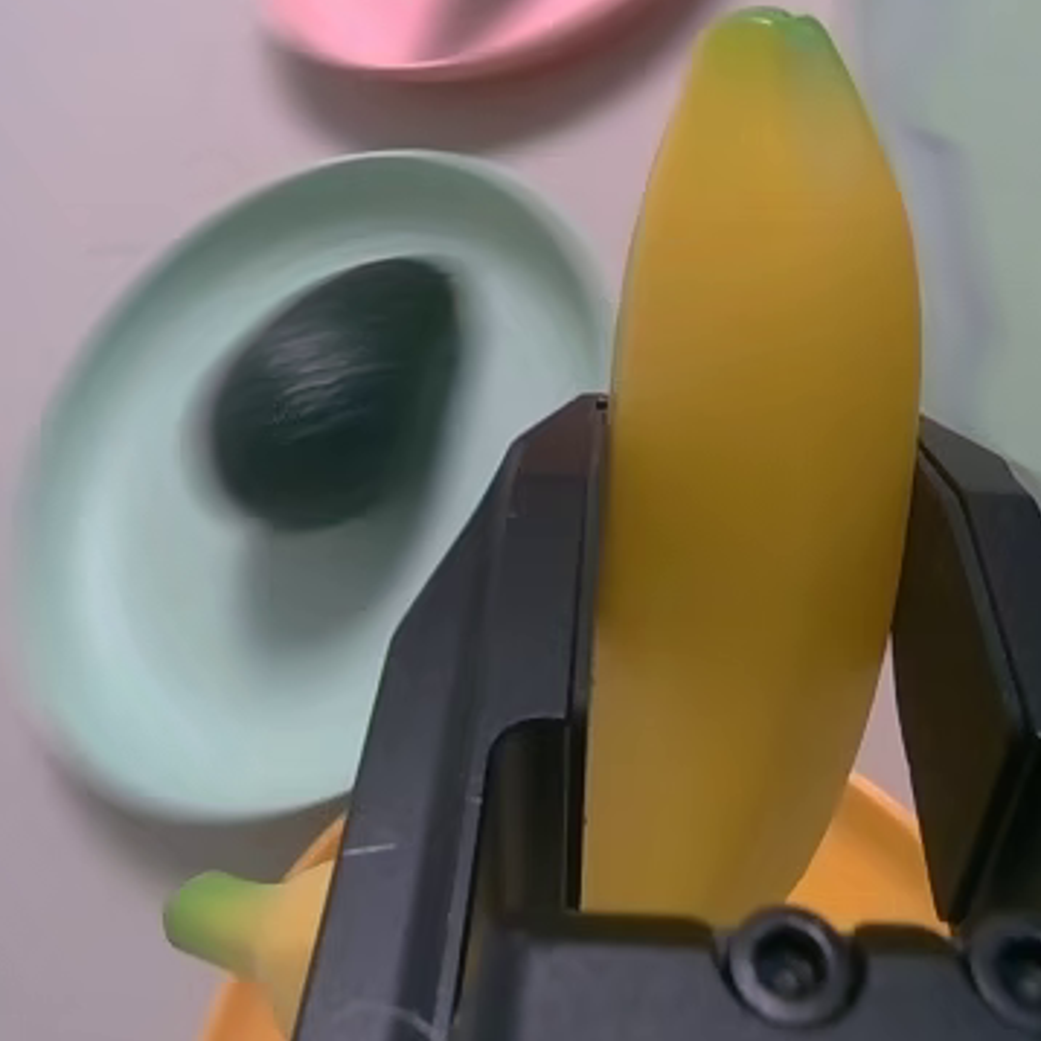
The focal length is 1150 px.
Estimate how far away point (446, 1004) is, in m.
0.062
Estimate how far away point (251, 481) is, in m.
0.312
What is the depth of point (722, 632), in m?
0.110
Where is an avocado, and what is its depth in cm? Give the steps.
Position in the image: (332, 394)
Endpoints: (224, 490), (455, 305)
Size in the image = √((455 - 224)² + (490 - 305)²) = 296 px
True size ≈ 8.1 cm
Depth = focal length × true size / size in the image = 1150 × 8.1 / 296 = 31.5 cm
